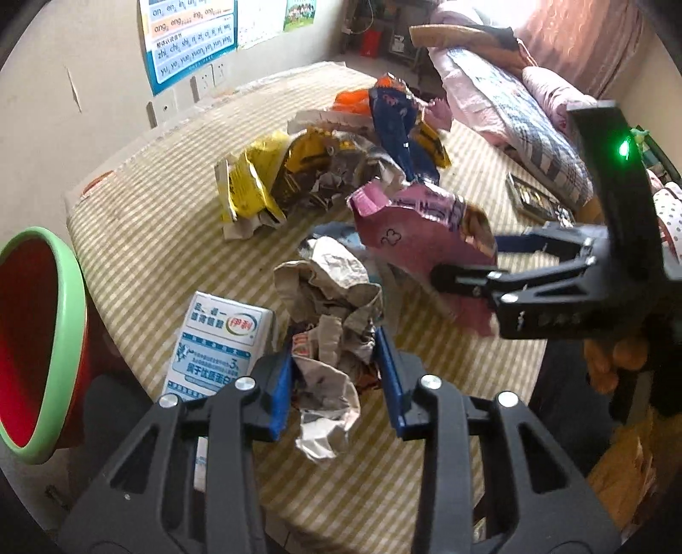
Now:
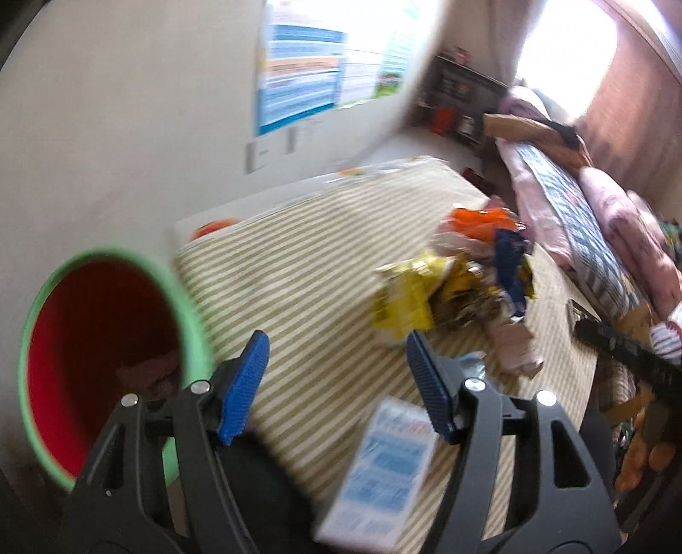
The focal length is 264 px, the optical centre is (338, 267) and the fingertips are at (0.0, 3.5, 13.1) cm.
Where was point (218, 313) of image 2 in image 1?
[87, 256]
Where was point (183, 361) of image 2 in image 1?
[57, 310]
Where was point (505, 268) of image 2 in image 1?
[386, 130]
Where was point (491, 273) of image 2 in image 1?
[369, 141]
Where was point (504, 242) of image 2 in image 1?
[379, 100]
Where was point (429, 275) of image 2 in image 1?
[272, 148]
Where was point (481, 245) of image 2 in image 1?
[358, 116]
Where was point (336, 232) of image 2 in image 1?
[199, 146]
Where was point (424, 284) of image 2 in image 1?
[267, 159]
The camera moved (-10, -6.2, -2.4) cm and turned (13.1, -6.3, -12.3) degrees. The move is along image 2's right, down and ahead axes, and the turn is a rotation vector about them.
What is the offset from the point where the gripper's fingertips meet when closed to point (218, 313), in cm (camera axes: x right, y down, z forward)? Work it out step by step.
Match in image 1: (87, 256)
Lens distortion: too large to triangulate
Estimated depth ~ 21.6 cm
Right of the camera ~ -10.7 cm
Down from the camera ~ 4.2 cm
From the fingertips = (right, down, depth) - fingertips = (-10.7, 4.2, 21.6) - (0.0, 3.5, 13.1) = (-10.7, 0.7, 8.5) cm
Between the fingers? no
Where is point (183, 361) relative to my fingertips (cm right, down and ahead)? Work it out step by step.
Match in image 1: (57, 310)
Lens distortion: too large to triangulate
Estimated depth ~ 16.1 cm
Right of the camera ~ -11.5 cm
Down from the camera ~ 7.0 cm
From the fingertips = (right, down, depth) - fingertips = (-11.5, 7.0, 16.1) - (0.0, 3.5, 13.1) = (-11.5, 3.5, 3.0) cm
Between the fingers? no
